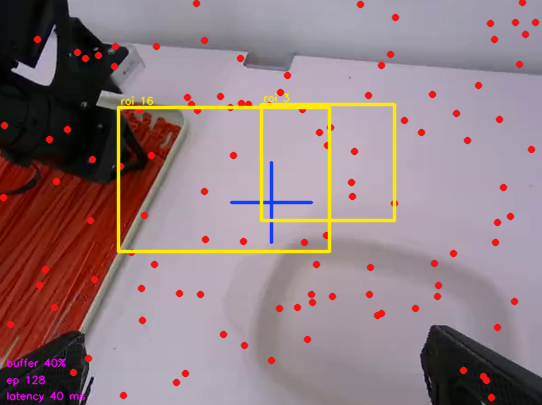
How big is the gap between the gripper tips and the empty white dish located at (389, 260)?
24.0cm
